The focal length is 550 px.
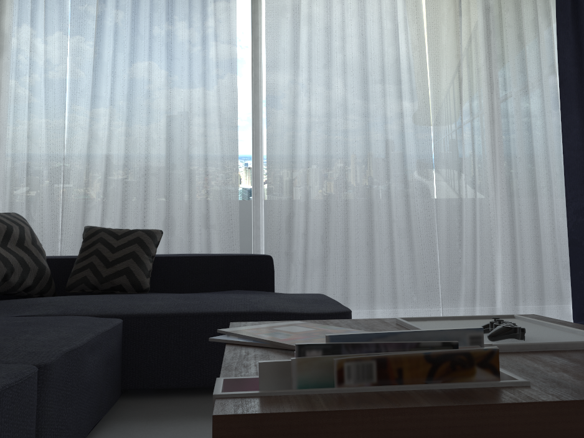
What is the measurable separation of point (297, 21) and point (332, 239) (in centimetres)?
146

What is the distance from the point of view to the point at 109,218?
352cm

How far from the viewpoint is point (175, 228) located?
3527mm

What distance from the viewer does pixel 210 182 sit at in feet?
11.6

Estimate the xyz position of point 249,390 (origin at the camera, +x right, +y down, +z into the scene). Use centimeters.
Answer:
(-6, 23, 77)

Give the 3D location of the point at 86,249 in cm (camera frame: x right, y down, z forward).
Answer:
(-102, 15, 274)

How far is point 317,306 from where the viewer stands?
226cm

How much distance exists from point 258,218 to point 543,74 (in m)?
2.24

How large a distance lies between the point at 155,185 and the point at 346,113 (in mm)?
1338

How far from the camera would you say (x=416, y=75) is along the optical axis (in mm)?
3693

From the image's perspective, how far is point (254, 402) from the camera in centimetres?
66

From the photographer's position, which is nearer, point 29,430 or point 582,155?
point 29,430

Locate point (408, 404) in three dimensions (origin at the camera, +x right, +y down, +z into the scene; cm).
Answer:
(13, 21, 65)

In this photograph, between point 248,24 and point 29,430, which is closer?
point 29,430

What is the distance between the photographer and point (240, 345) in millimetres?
1061

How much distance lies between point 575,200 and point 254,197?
7.08 ft

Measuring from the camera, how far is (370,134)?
11.8 ft

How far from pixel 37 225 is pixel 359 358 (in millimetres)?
3219

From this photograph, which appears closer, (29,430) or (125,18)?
(29,430)

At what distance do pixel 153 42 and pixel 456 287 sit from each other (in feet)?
8.39

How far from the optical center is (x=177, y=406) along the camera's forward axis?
1.92m

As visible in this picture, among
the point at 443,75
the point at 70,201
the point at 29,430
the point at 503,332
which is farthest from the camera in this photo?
the point at 443,75

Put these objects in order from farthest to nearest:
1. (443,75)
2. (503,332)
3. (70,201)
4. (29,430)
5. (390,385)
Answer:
(443,75) > (70,201) > (29,430) > (503,332) > (390,385)
